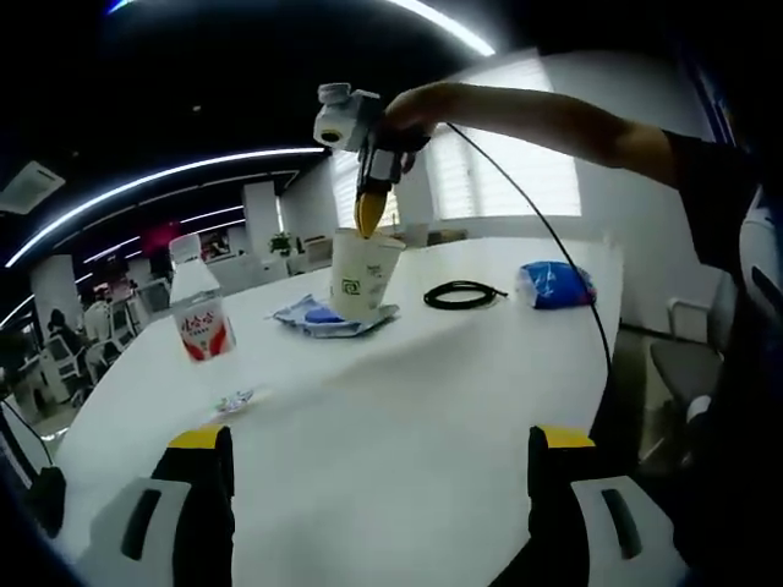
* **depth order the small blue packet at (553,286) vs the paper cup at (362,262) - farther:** The small blue packet
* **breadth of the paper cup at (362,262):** 5.4 centimeters
